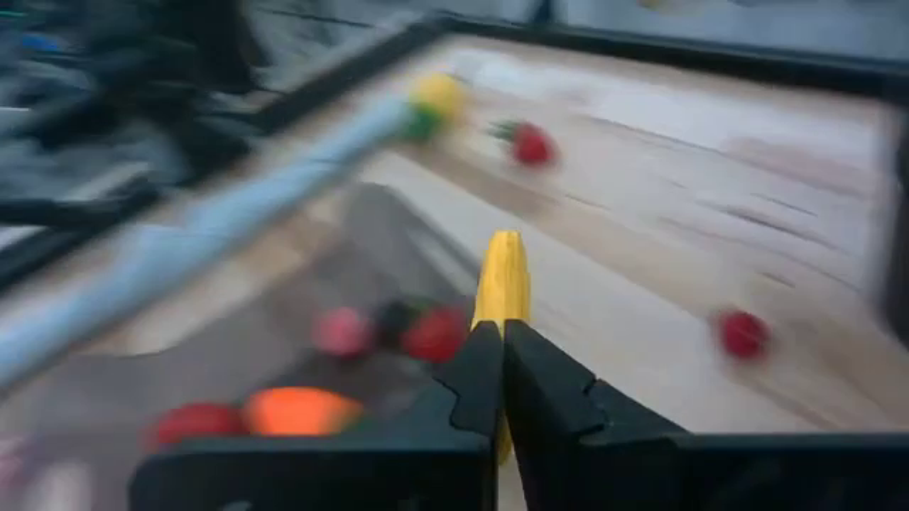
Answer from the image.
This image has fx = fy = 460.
(1) If paper is unrolled rightward across the image from beyond both, which of the pink berry located at <343, 327> or the small red berry located at <743, 332> vanishes under it second?
Solution: The small red berry
(2) If a push sent the pink berry located at <343, 327> sliding toward the small red berry located at <743, 332>, which direction would it head from the camera's viewpoint, left or right?
Solution: Right
